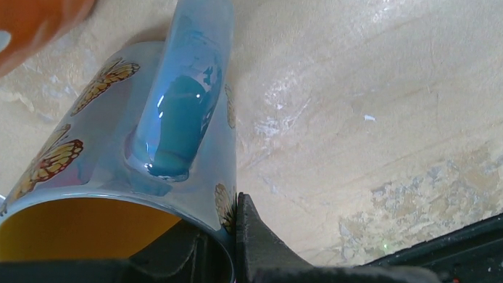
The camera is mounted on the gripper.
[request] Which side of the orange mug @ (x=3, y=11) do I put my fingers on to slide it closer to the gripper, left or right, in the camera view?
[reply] Left
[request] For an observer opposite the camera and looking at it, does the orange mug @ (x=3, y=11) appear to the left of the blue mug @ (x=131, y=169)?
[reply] No
